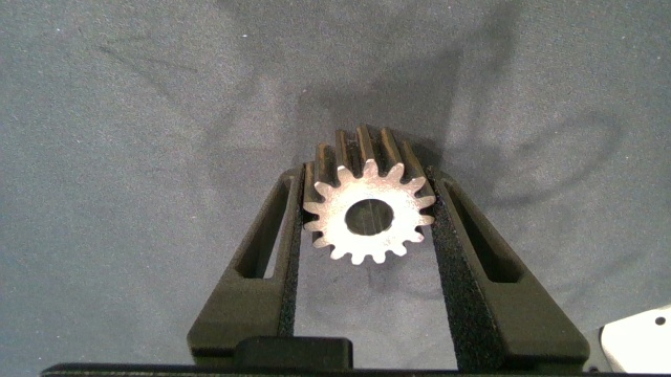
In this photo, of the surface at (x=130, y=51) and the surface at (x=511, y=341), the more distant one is the surface at (x=130, y=51).
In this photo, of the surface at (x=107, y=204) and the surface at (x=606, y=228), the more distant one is the surface at (x=606, y=228).
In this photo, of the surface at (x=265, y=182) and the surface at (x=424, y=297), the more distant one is the surface at (x=424, y=297).
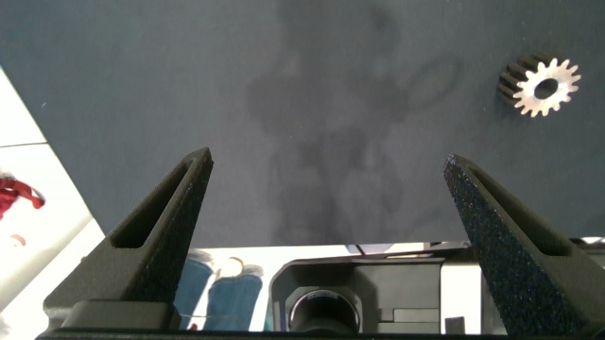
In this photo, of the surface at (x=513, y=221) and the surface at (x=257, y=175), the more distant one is the surface at (x=257, y=175).
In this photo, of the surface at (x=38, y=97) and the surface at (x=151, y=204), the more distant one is the surface at (x=38, y=97).
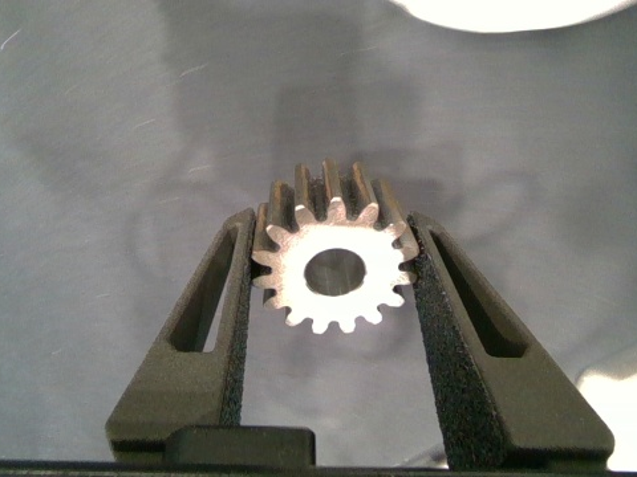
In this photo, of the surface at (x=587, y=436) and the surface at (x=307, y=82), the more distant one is the surface at (x=307, y=82).
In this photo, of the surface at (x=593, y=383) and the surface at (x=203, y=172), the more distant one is the surface at (x=593, y=383).
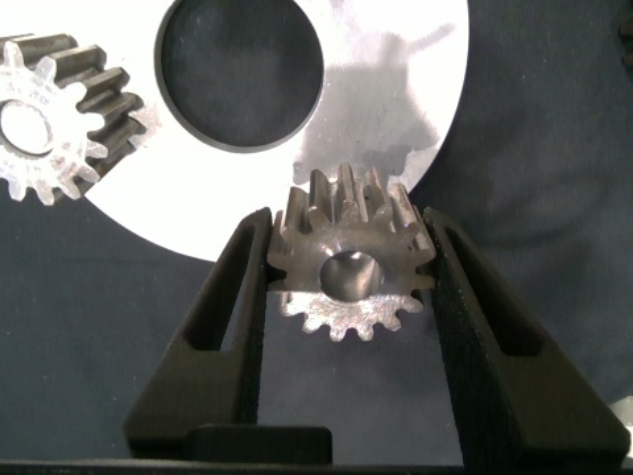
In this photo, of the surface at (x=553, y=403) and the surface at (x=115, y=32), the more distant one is the surface at (x=115, y=32).
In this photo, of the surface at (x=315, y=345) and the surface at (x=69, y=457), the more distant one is the surface at (x=69, y=457).
